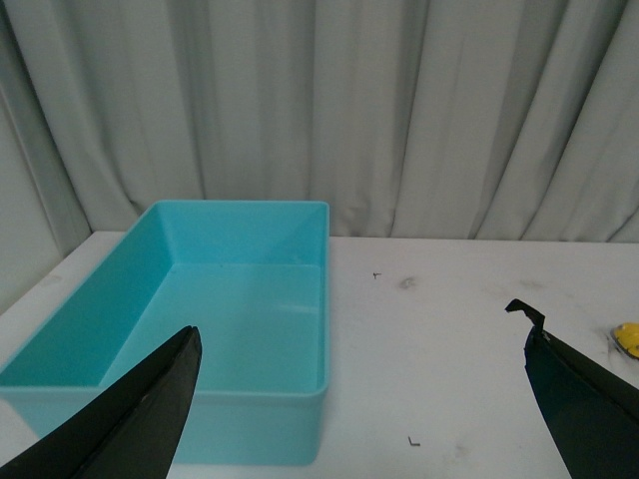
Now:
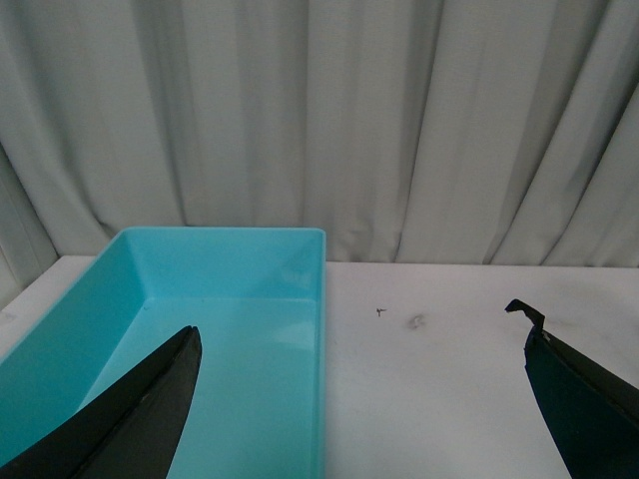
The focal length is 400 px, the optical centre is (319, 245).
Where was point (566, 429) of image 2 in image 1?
on the gripper
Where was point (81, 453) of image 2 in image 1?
on the gripper
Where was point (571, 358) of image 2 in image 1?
on the gripper
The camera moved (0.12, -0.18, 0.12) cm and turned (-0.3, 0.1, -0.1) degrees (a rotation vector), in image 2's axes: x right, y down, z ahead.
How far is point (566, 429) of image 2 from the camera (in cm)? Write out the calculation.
In image 1: it moves with the camera, so can't triangulate
Depth ≈ 8.5 cm
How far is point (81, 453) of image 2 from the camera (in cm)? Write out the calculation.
In image 1: it moves with the camera, so can't triangulate
Depth ≈ 6.1 cm
